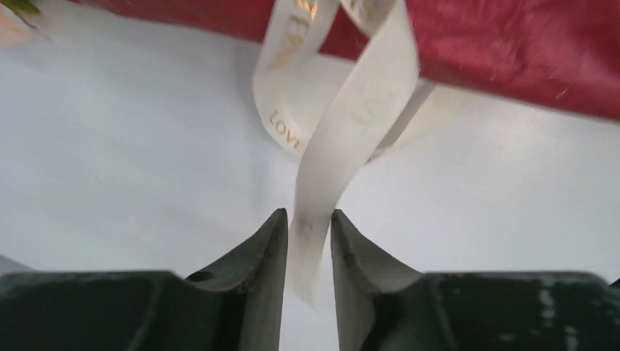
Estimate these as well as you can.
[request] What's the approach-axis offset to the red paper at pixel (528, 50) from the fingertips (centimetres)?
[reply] 5
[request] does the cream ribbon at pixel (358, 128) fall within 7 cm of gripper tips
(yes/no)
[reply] Yes
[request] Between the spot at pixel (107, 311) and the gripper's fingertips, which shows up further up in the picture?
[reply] The gripper's fingertips
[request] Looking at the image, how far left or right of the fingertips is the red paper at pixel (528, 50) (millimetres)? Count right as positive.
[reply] +97
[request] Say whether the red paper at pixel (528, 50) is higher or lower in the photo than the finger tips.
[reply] Higher
